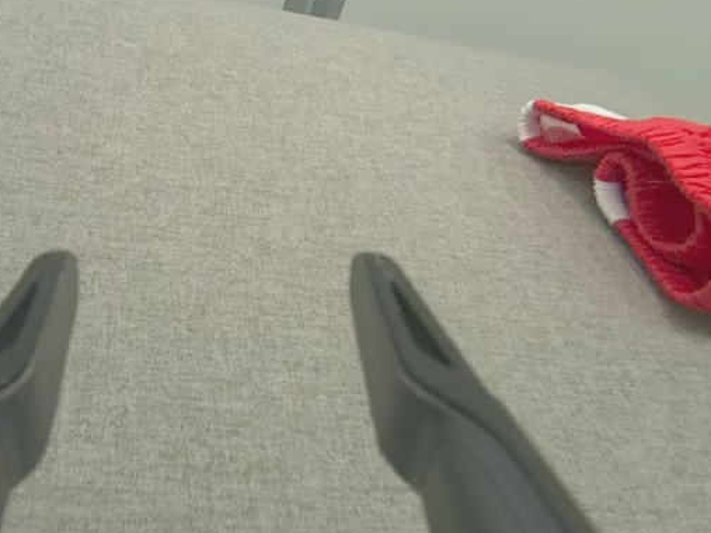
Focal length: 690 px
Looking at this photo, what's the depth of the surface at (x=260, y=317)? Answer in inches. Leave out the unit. 8.1
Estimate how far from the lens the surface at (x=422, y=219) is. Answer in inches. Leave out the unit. 10.6
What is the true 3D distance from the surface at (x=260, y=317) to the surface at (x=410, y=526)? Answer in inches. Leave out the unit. 2.7
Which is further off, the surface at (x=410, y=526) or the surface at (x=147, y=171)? surface at (x=147, y=171)
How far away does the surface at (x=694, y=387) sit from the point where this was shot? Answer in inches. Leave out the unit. 10.0
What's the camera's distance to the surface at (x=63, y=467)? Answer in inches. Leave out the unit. 6.0
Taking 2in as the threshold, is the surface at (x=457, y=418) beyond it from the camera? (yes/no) yes
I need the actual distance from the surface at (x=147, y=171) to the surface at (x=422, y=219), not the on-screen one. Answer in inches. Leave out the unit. 4.1
